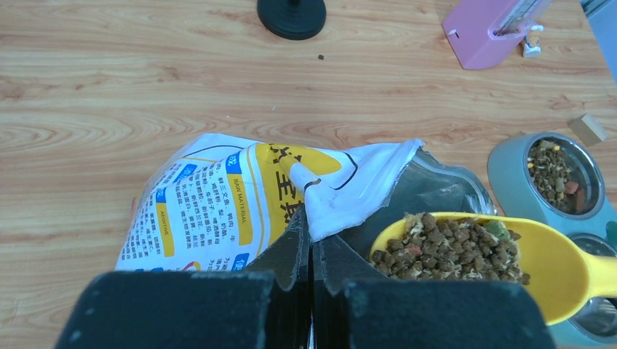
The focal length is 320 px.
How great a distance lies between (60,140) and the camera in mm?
371

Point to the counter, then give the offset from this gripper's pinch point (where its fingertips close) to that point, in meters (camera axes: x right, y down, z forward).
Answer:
(110, 87), offset (-0.263, -0.135, 0.254)

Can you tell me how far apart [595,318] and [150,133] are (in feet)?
2.05

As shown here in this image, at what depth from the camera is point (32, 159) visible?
0.36 m

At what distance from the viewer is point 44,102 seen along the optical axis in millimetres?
381

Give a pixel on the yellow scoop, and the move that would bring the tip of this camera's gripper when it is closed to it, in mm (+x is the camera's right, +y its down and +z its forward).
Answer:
(560, 273), offset (142, 37, 29)

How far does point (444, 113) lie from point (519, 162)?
0.13 metres

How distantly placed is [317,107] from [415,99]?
16.4 cm

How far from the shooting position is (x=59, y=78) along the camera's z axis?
39.4 cm

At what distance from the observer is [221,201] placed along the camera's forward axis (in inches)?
6.68

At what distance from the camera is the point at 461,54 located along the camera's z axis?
0.54m

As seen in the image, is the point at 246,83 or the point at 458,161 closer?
the point at 246,83

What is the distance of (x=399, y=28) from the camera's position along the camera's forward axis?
1.774 feet

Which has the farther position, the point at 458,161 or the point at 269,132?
the point at 458,161

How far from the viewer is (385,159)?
6.34 inches

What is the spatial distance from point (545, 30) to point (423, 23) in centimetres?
27.6

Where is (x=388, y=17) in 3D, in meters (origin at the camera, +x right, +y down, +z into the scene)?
(0.130, -0.280, 0.544)

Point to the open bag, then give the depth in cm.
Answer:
(212, 204), 17.0 cm

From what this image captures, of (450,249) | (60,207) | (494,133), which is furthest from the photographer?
(494,133)

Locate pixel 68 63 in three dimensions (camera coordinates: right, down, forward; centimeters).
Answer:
(-31.8, -14.8, 40.2)
